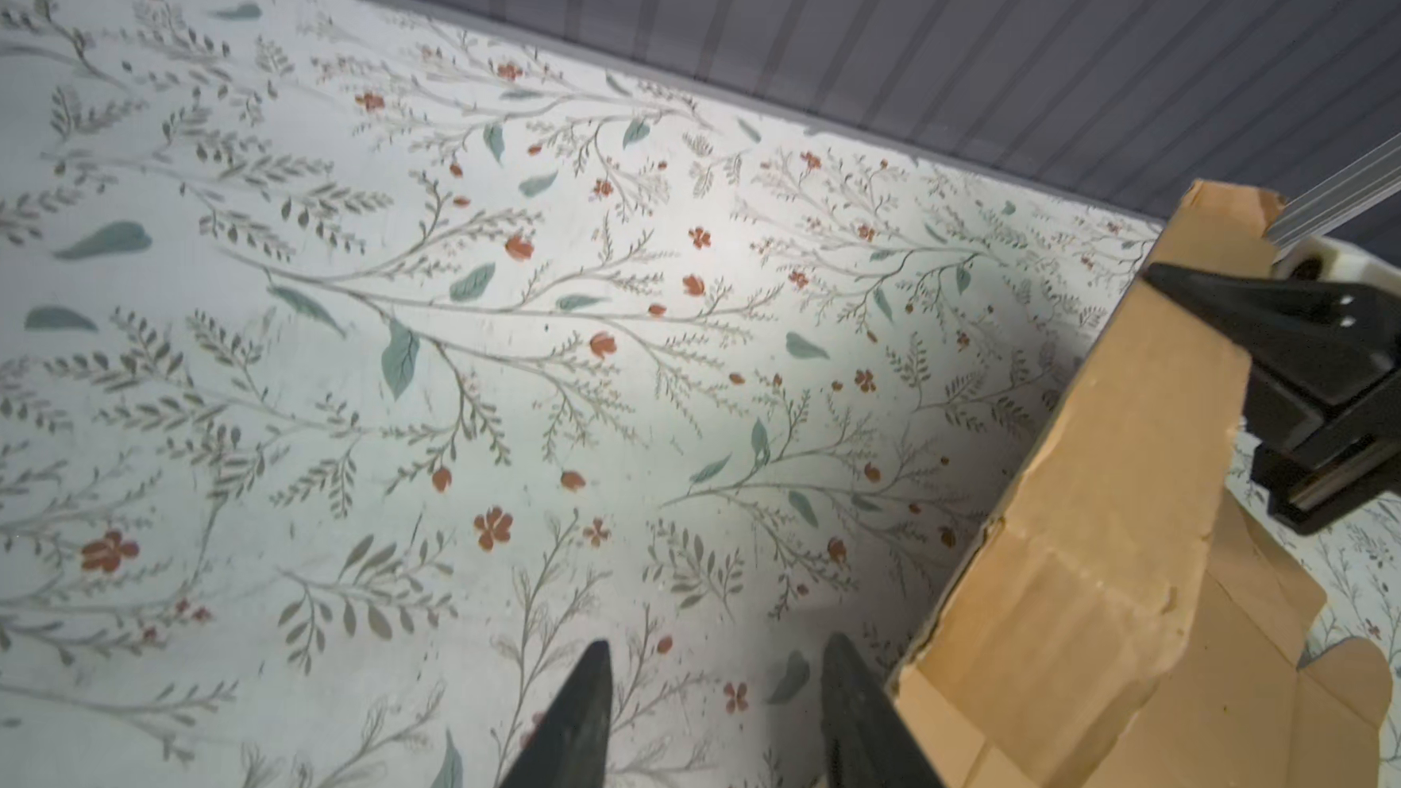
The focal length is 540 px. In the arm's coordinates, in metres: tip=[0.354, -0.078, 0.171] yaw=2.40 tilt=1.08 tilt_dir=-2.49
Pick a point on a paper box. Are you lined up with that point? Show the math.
Paper box: pixel (1109, 544)
Where the gripper would land, going straight down: (591, 713)
Offset right in the image ≈ 0.110 m
Offset up in the image ≈ 0.030 m
Image right, in the arm's axes = (cos(yaw), sin(yaw)) = (cos(2.40), sin(2.40)) = (-0.737, 0.675)
Image up, in the arm's axes = (-sin(yaw), cos(yaw)) = (-0.675, -0.737)
Move = offset right × image right + offset up × image up = 0.110 × (-0.737, 0.675) + 0.030 × (-0.675, -0.737) = (-0.101, 0.052) m
New position = tip + move = (0.354, -0.078) + (-0.101, 0.052) = (0.253, -0.026) m
Distance to move = √((-0.101)² + 0.052²) = 0.114 m
Lined up (within 0.02 m)? 0.114 ≥ 0.02, so no
